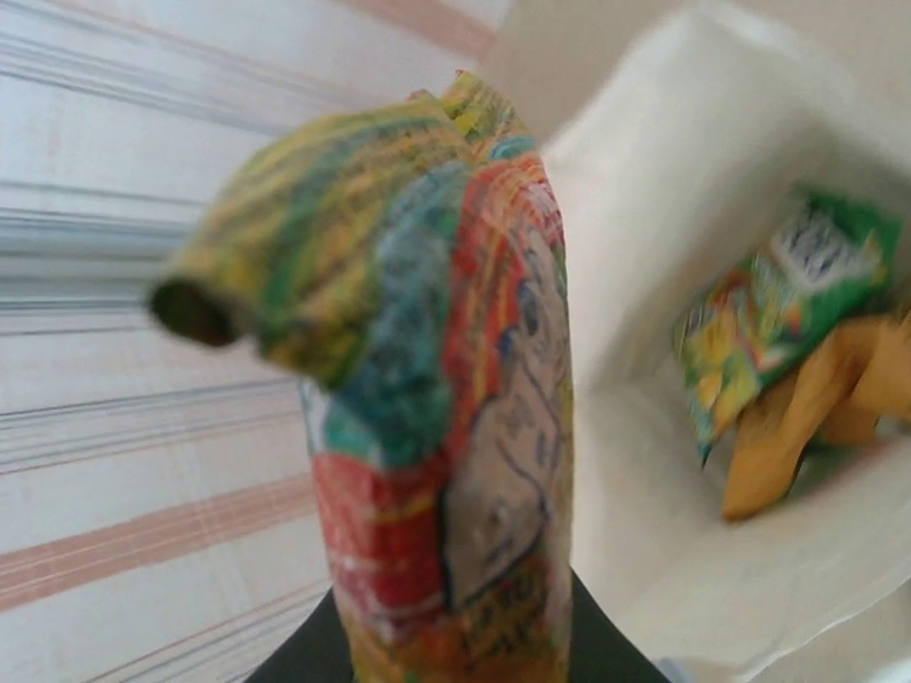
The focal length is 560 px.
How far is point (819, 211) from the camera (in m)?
0.33
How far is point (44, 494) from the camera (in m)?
0.36
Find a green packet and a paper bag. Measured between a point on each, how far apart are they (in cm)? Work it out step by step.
Green packet: at (823, 263), depth ~ 30.2 cm
Paper bag: at (722, 110), depth ~ 23.5 cm
Difference across the image ~ 10.6 cm
Depth difference = 30.2 - 23.5 = 6.7 cm
Total distance = sqrt(difference across the image**2 + depth difference**2) = sqrt(10.6**2 + 6.7**2) = 12.5 cm
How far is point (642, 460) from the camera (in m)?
0.47
